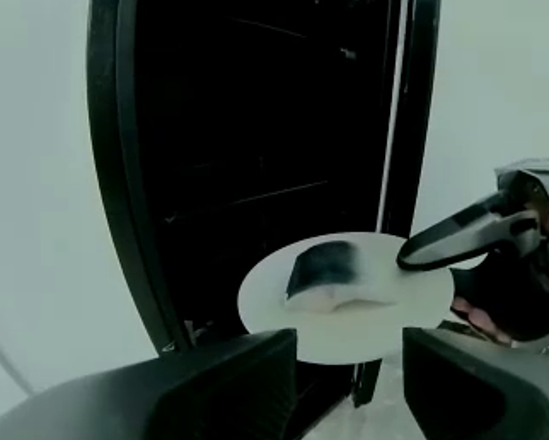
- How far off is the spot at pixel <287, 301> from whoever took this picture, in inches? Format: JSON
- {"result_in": 6.4}
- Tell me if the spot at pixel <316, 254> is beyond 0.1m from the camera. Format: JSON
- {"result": true}
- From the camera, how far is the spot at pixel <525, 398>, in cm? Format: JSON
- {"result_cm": 2.9}
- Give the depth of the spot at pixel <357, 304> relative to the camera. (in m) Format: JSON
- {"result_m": 0.152}
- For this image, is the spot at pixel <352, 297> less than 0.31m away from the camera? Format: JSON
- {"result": true}
